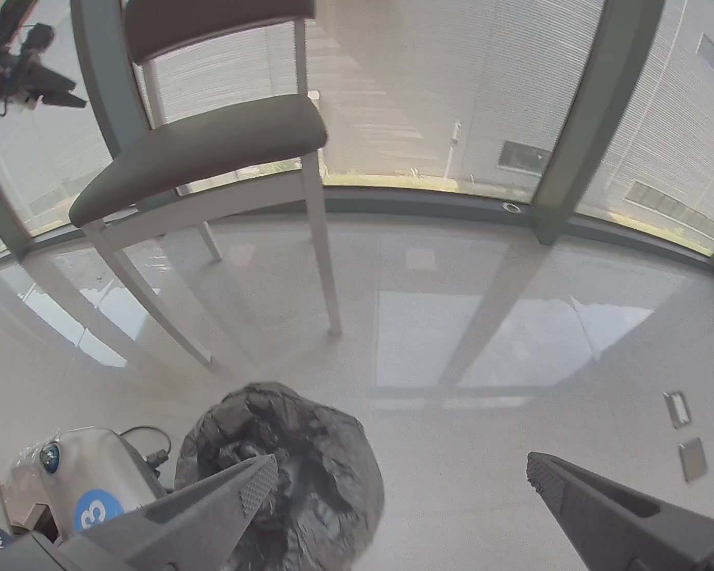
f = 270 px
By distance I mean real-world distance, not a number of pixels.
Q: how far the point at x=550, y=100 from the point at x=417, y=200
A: Approx. 55.5 cm.
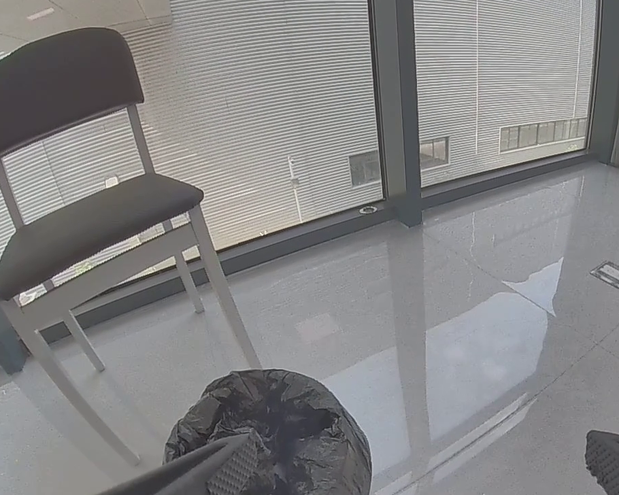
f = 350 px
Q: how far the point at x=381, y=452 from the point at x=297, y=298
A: Approx. 53.9 cm.
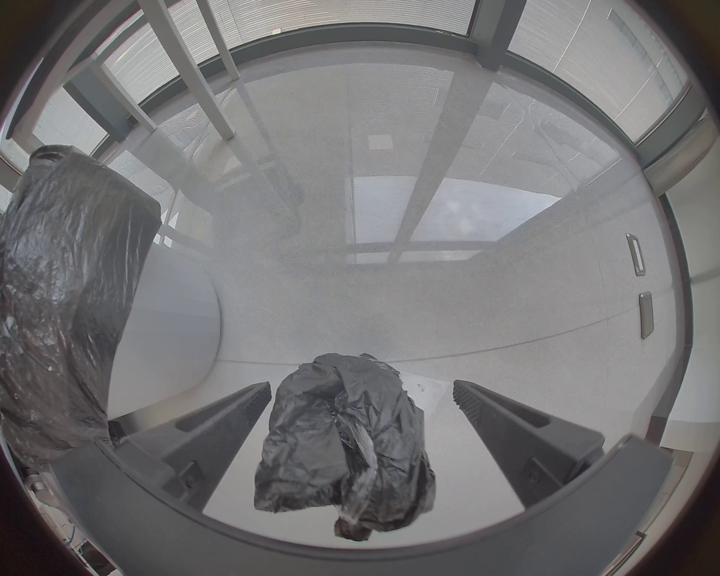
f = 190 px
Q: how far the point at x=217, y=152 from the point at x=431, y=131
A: Approx. 36.7 cm.
